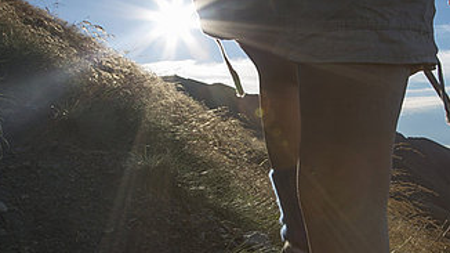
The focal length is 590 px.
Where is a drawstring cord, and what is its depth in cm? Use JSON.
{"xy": [445, 98], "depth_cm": 75.1}
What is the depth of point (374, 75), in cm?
64.9
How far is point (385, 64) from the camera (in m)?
0.647
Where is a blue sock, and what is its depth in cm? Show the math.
Position in the image: (289, 206)
Edges: (279, 169), (298, 248)
Size in pixels = √((298 - 279)² + (248 - 169)²) = 81 px
Physical size ≈ 12.3 cm
Depth = focal length × physical size / size in pixels = 590 × 12.3 / 81 = 89.6 cm
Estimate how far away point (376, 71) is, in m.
0.648
